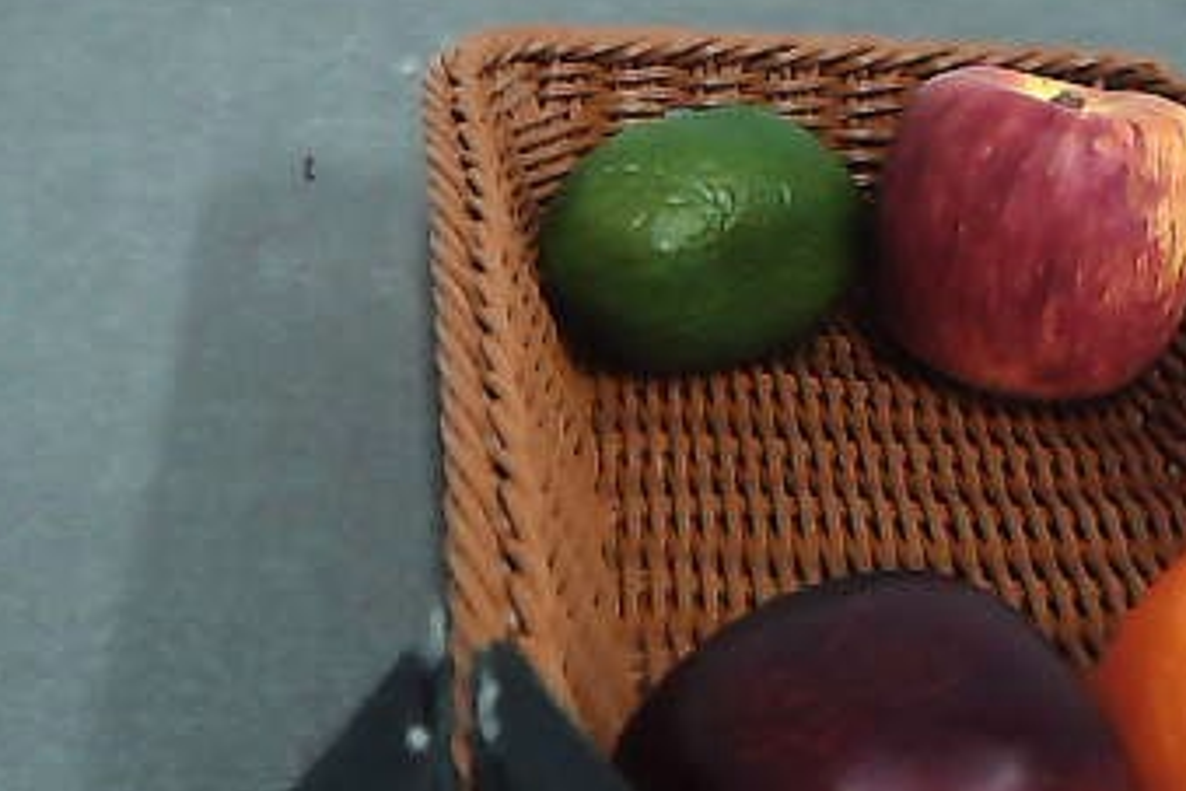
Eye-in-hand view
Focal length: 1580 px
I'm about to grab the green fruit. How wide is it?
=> 7.3 centimetres
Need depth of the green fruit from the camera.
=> 33.6 centimetres
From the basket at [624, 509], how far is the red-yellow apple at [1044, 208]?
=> 10.6 centimetres
